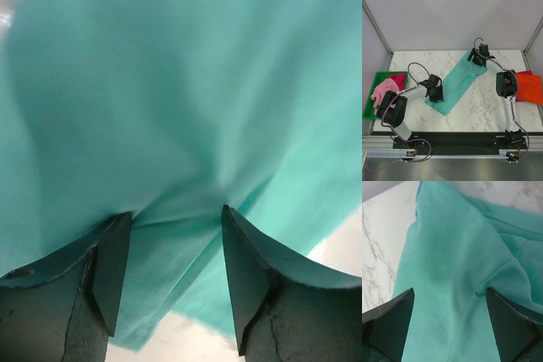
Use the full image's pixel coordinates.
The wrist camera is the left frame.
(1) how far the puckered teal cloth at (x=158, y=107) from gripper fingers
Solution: 5.3 centimeters
